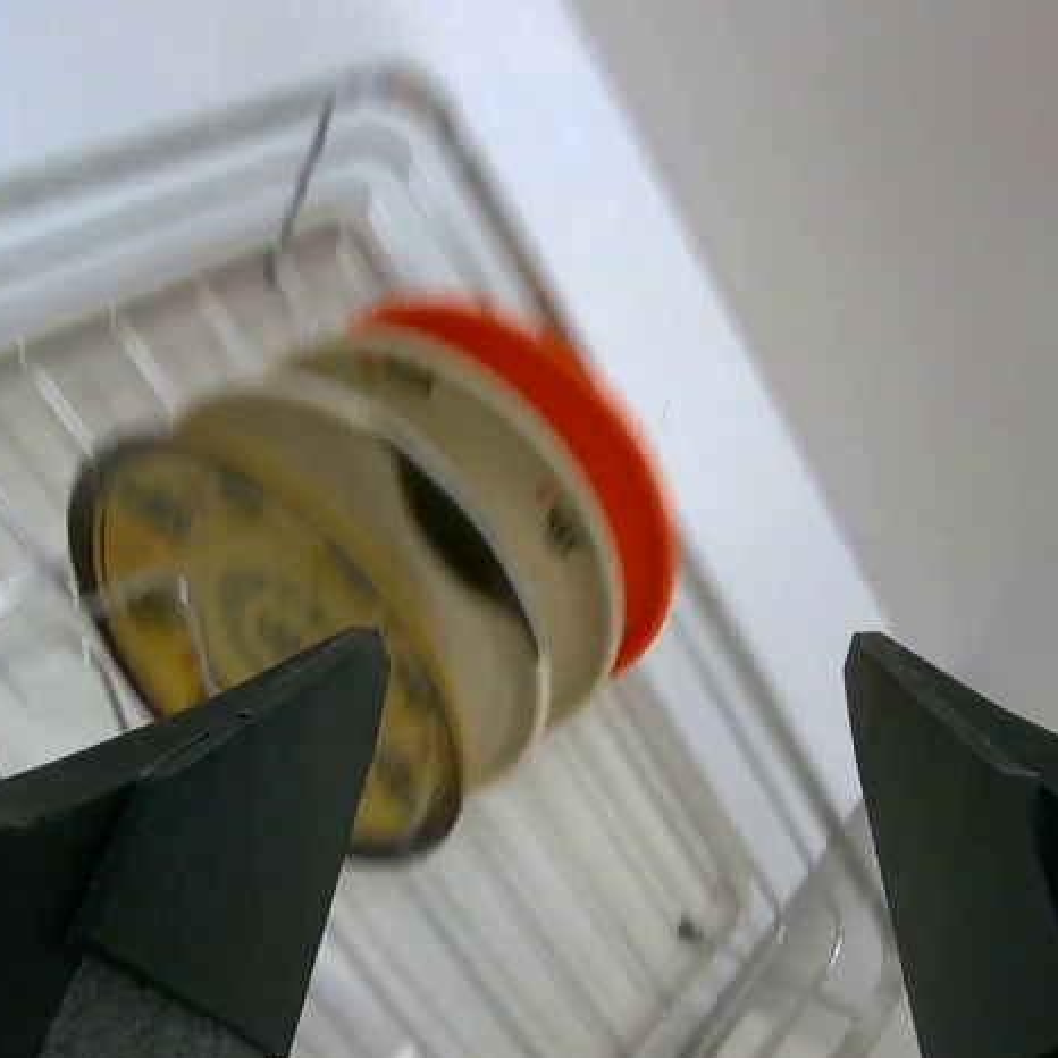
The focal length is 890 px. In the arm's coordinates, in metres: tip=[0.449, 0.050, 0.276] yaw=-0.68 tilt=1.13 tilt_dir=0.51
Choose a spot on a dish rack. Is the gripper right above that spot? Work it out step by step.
Dish rack: pixel (630, 920)
Going straight down, the gripper lands at: (244, 647)
Gap right in the image ≈ 0.178 m
Gap up in the image ≈ -0.128 m
Image right, in the arm's axes = (cos(yaw), sin(yaw)) = (cos(-0.68), sin(-0.68)) = (0.778, -0.629)
Image up, in the arm's axes = (-sin(yaw), cos(yaw)) = (0.629, 0.778)
Move = gap right * image right + gap up * image up = 0.178 * (0.778, -0.629) + (-0.128) * (0.629, 0.778) = (0.058, -0.212) m
New position = tip + move = (0.449, 0.050) + (0.058, -0.212) = (0.507, -0.162) m
Distance to move = sqrt(0.058^2 + (-0.212)^2) = 0.220 m
Lined up (within 0.02 m)? 0.220 >= 0.02, so no
